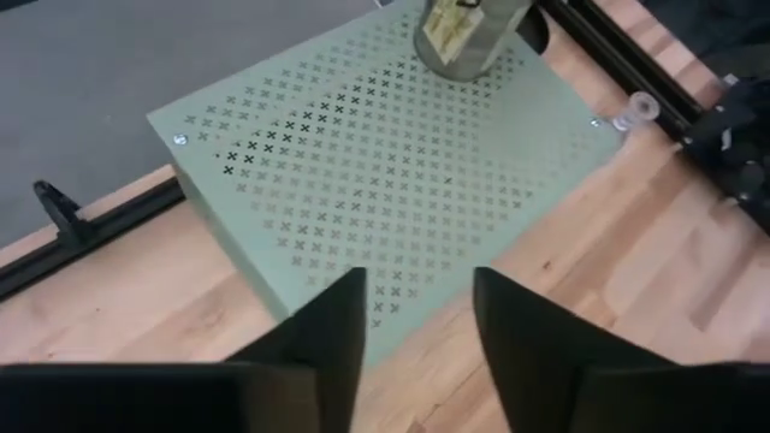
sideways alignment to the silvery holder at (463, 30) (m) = right: 0.04
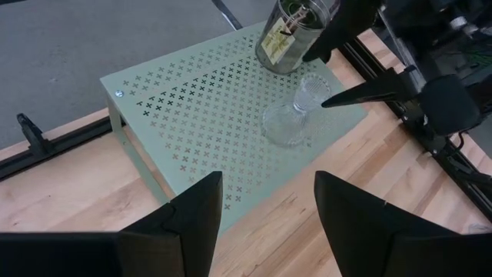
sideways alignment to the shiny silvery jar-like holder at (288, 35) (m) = right: 0.04
